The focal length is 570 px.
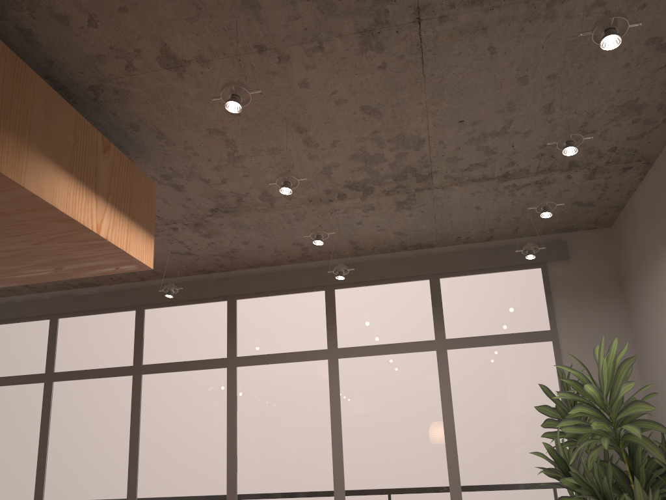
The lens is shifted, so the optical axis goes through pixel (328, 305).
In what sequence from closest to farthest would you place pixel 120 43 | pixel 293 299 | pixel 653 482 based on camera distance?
pixel 120 43 < pixel 653 482 < pixel 293 299

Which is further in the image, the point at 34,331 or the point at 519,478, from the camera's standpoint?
the point at 34,331

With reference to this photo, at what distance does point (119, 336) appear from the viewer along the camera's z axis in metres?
6.01

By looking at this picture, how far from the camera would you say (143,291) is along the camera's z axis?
6043 millimetres

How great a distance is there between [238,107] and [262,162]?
138 centimetres

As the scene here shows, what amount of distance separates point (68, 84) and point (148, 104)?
410 millimetres

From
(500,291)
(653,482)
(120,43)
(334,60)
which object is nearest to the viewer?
(120,43)

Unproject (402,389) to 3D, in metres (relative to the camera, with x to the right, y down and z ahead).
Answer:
(0.68, 0.77, 5.26)

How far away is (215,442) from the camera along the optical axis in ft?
18.1

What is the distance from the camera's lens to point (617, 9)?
2.68 metres

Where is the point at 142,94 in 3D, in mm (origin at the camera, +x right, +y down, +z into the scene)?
(-1013, -1149, 3117)

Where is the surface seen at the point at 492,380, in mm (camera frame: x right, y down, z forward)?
(1461, 666, 5121)

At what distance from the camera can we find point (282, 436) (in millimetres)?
5384

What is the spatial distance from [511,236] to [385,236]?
119 centimetres

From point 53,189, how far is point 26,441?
4.23 meters

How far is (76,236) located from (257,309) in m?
2.86

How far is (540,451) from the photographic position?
4891 mm

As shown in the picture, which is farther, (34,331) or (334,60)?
(34,331)

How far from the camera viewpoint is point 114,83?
9.90ft

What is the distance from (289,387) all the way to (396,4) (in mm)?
3668

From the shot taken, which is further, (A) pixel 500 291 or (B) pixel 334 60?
(A) pixel 500 291

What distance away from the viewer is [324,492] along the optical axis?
517 centimetres

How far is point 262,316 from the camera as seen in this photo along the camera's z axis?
5734 mm
